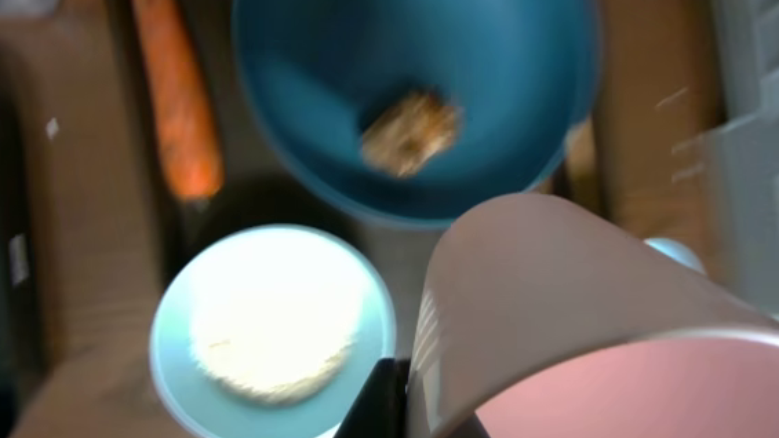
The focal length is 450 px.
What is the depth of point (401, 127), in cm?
26.2
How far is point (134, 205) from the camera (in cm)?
25.2
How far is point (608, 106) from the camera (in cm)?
33.2
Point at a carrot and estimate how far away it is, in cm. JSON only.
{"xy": [190, 157], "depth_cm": 23.3}
